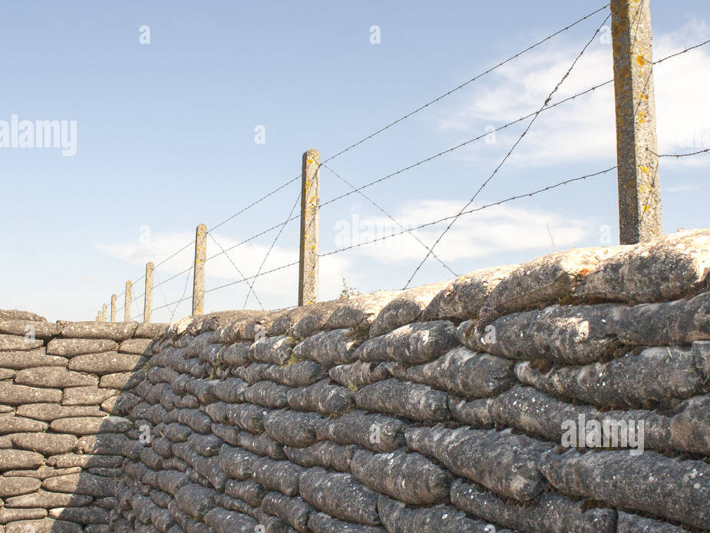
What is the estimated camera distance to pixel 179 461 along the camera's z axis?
236 inches

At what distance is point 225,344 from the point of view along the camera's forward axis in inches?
221

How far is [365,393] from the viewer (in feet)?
11.2

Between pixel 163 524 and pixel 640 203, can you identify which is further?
pixel 163 524

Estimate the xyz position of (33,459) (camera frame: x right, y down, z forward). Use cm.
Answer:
(-339, 204, 756)

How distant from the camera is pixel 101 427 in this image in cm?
781

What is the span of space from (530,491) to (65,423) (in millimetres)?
6660

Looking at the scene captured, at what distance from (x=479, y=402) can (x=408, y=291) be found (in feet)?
3.18

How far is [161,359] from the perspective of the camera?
7.39 m

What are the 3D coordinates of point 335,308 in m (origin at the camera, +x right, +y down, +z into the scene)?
(-0.11, 0.24, 4.11)

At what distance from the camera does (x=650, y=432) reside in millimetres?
1935

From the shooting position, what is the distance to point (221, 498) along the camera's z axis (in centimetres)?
472

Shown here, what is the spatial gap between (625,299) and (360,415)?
5.27 feet

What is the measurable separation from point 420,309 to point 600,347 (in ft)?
3.88

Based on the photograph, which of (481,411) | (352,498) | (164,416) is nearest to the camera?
(481,411)

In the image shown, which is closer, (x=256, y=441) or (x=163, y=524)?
(x=256, y=441)

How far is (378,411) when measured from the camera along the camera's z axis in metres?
3.32

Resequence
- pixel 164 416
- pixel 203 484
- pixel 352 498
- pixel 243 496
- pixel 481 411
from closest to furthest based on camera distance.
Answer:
pixel 481 411 → pixel 352 498 → pixel 243 496 → pixel 203 484 → pixel 164 416

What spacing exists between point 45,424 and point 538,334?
675cm

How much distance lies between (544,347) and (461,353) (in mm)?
498

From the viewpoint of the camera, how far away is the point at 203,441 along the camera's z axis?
532 cm

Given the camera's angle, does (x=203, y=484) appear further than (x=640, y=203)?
Yes

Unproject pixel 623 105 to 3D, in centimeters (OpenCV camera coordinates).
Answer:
(112, -67, 292)
